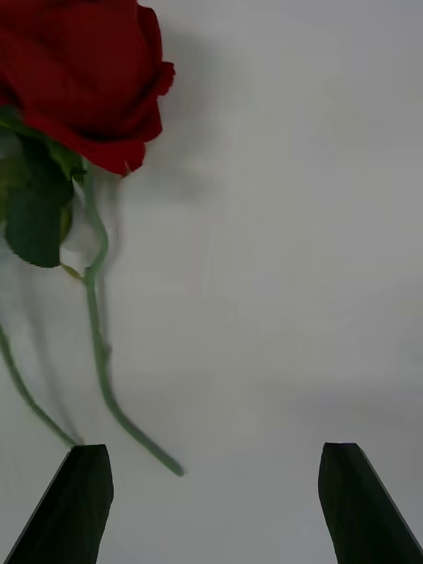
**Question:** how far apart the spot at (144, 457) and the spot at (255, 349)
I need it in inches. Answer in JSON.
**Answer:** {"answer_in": 5}

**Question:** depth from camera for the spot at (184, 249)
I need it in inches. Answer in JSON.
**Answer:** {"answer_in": 8}

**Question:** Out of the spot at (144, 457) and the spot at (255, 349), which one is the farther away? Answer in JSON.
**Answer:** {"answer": "spot at (144, 457)"}

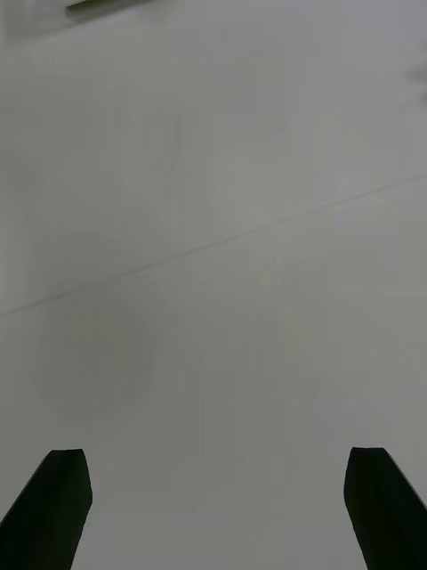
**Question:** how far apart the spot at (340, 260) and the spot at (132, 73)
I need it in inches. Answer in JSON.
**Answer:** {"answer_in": 14}

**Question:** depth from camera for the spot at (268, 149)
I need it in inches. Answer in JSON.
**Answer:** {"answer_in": 15}

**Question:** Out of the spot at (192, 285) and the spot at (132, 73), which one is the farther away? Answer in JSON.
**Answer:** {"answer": "spot at (132, 73)"}

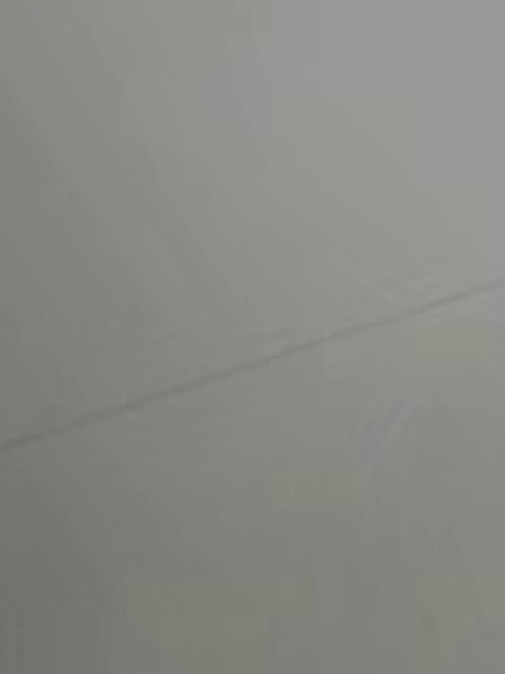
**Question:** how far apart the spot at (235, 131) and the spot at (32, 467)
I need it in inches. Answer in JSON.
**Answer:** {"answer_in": 7}

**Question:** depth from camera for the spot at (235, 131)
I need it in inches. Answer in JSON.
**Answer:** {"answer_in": 16}

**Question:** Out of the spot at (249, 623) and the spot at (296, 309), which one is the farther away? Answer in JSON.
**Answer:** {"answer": "spot at (296, 309)"}

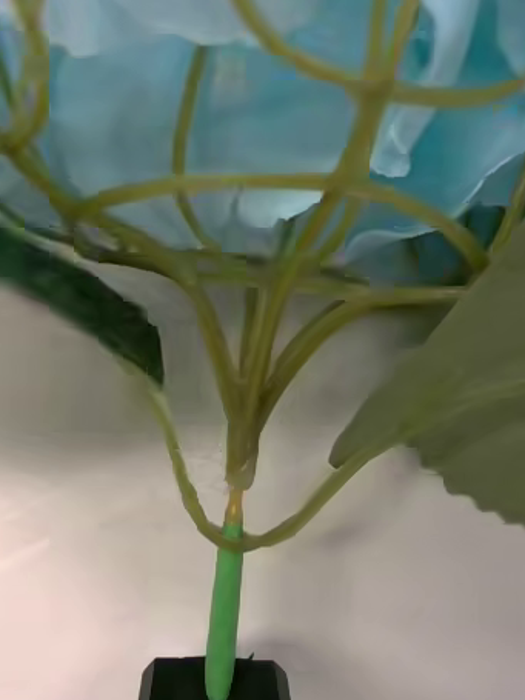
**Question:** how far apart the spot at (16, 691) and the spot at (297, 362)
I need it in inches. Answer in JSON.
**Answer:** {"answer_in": 4}

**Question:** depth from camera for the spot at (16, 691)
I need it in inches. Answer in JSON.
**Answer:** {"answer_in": 5}

